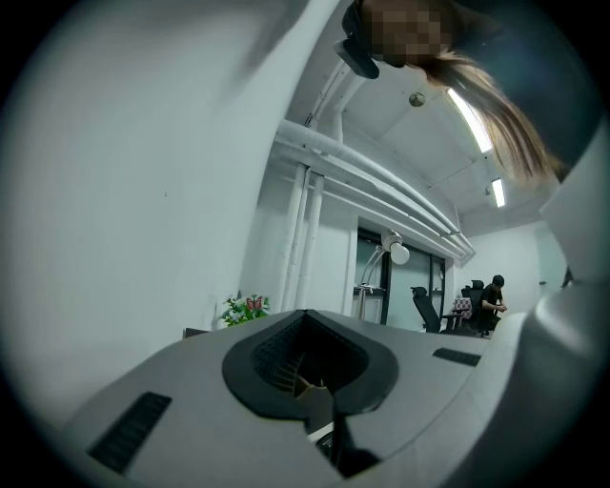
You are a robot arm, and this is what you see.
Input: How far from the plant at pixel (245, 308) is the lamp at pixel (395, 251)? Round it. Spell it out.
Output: Forty-two centimetres.
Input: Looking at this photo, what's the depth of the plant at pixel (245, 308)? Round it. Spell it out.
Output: Thirty-three centimetres.
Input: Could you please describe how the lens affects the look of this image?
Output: The image has strong fisheye distortion, with curved lines and dark, rounded corners.
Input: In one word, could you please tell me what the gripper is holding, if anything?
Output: Unclear
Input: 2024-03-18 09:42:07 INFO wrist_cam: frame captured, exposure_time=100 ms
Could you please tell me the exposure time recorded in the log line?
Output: It is 100 ms.
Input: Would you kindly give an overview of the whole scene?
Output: This is a wide-angle view of a white-walled indoor room that looks like an office, with pale pipes running along the wall and ceiling. A grey and black device fills the foreground, and a person with long hair leans in at the top right with their face pixelated. Further back there are green leaves, dark-framed glass panels, black office chairs and another person dressed in dark clothes.
